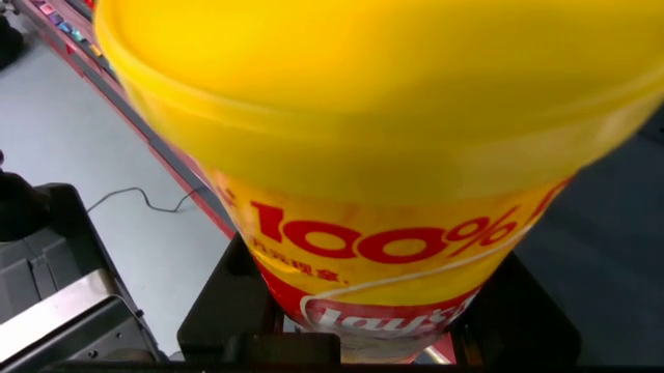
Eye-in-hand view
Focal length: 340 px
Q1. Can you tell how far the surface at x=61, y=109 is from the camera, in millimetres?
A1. approximately 1886 mm

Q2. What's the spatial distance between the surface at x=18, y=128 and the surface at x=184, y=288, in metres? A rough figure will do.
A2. approximately 1.50 m

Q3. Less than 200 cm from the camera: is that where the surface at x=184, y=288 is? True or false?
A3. true

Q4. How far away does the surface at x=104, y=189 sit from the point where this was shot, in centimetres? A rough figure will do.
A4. approximately 156 cm

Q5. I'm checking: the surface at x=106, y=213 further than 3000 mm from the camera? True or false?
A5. false

